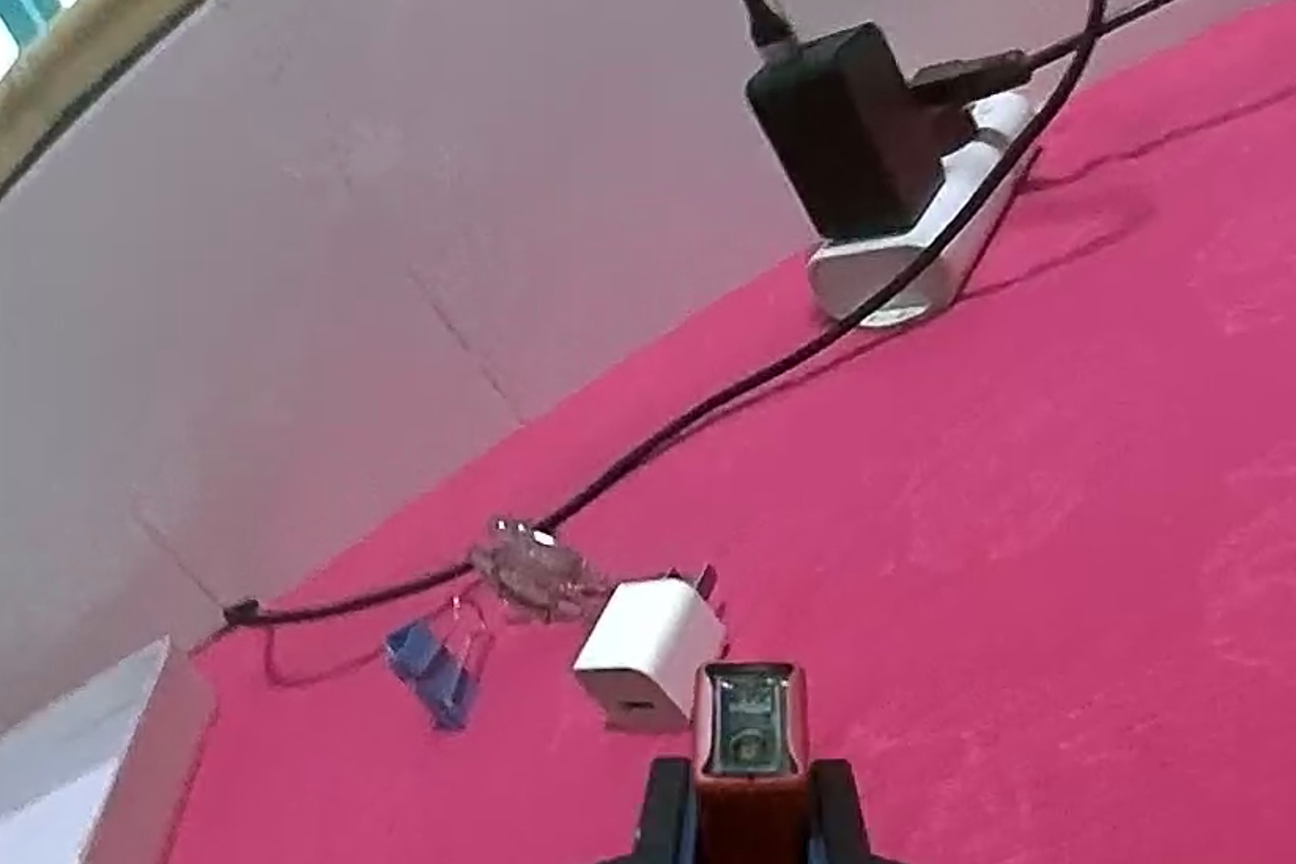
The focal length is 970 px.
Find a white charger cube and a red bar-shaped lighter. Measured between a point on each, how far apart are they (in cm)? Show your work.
White charger cube: at (648, 644), depth ≈ 23.0 cm
Red bar-shaped lighter: at (753, 743), depth ≈ 10.2 cm
Offset across the image ≈ 2.5 cm
Depth offset = 23.0 − 10.2 = 12.8 cm
Distance = √(offset across the image² + depth offset²) = √(2.5² + 12.8²) = 13.0 cm
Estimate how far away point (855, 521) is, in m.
0.265
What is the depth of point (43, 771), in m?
0.425
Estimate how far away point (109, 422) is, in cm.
39.7
